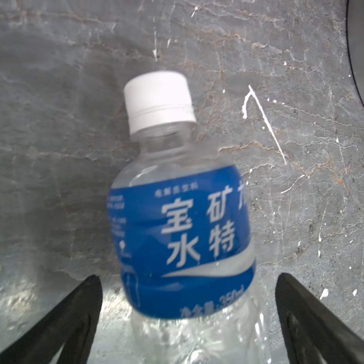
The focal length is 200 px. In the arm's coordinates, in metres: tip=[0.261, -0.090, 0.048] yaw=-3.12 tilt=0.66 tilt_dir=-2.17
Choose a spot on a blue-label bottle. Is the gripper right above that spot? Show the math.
Blue-label bottle: at (179, 227)
Where the gripper would land: (188, 290)
Offset right in the image ≈ -0.014 m
Offset up in the image ≈ 0.031 m
Image right, in the arm's axes = (cos(yaw), sin(yaw)) = (cos(-3.12), sin(-3.12)) = (-1.000, -0.022)
Image up, in the arm's axes = (-sin(yaw), cos(yaw)) = (0.022, -1.000)
Move = offset right * image right + offset up * image up = -0.014 * (-1.000, -0.022) + 0.031 * (0.022, -1.000) = (0.015, -0.031) m
Target = tip + move = (0.261, -0.090) + (0.015, -0.031) = (0.276, -0.121) m
Length of the move = sqrt(0.015^2 + (-0.031)^2) = 0.034 m
Lined up (within 0.02 m)? 0.034 >= 0.02, so no
